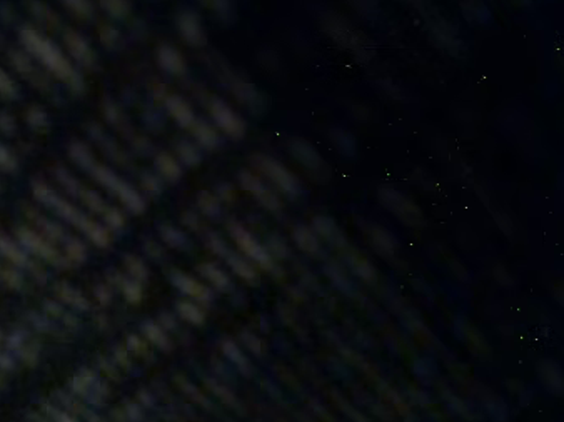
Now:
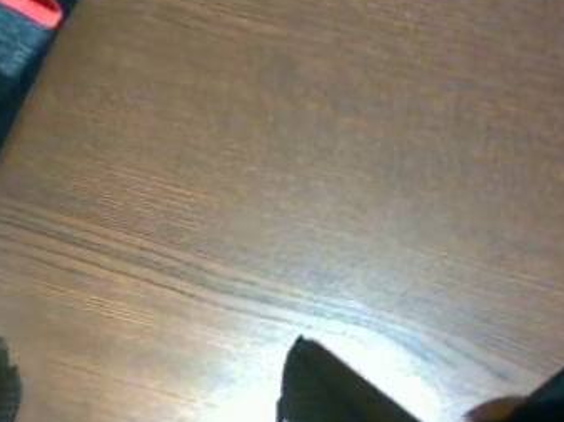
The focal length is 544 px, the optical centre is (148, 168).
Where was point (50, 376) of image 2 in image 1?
out of view
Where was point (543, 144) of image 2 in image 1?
out of view
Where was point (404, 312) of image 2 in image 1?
out of view
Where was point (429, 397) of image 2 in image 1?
out of view
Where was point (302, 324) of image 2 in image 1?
out of view
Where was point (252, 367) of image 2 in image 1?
out of view
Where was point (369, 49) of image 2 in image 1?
out of view
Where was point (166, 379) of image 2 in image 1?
out of view
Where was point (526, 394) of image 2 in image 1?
out of view
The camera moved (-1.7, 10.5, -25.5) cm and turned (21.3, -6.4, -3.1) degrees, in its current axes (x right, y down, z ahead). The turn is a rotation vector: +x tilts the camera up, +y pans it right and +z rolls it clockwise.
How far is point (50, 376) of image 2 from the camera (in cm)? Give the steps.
Match in image 1: out of view, so can't triangulate
Depth by eye ≈ 37.3 cm
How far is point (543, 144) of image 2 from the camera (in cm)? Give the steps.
Match in image 1: out of view, so can't triangulate
Depth by eye ≈ 32.6 cm
